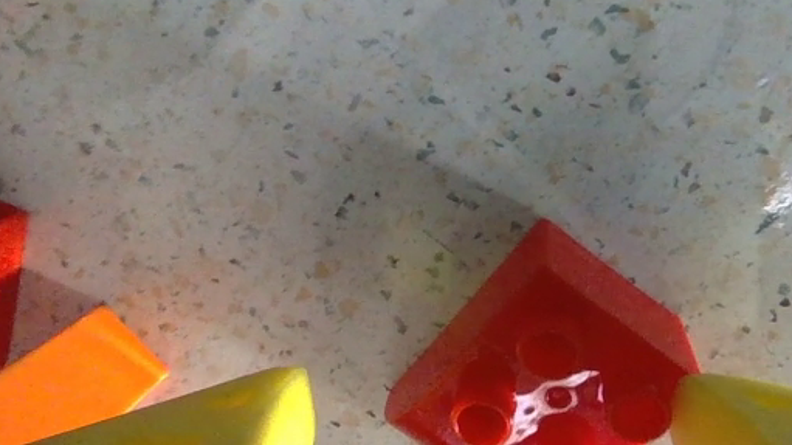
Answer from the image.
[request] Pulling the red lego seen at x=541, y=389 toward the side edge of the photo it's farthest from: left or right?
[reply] Left.
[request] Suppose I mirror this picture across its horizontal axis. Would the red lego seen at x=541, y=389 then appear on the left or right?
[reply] Right.
